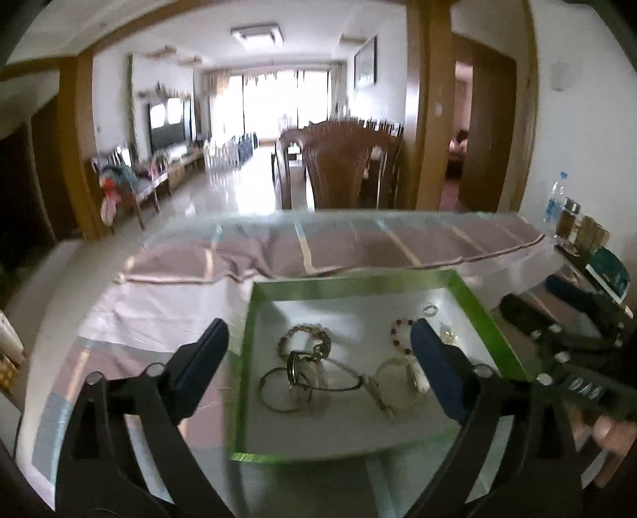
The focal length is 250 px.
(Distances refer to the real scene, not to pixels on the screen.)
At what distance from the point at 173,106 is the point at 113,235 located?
2.851 meters

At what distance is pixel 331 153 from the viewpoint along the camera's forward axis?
0.851 meters

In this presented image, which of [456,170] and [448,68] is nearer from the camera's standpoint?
[448,68]

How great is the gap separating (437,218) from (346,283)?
45.6cm

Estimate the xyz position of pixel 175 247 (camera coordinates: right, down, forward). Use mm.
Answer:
(-320, -11, 481)

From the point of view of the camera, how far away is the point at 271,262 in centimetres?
44.3

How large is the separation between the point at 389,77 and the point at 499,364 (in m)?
3.291

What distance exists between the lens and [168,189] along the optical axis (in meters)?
3.077

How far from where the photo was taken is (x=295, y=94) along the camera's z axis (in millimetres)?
4734

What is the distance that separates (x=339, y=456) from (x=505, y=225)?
2.566ft

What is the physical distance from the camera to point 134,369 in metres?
0.229

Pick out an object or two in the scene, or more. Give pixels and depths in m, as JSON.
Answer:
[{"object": "tray", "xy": [481, 320], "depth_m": 0.246}]

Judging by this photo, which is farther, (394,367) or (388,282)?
(388,282)

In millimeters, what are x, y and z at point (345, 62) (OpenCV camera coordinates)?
(616, -4357, 4350)

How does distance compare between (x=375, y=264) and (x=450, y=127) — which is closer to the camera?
(x=375, y=264)

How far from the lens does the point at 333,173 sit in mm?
879

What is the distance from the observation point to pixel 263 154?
195.74 inches

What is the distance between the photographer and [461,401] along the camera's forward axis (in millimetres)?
60
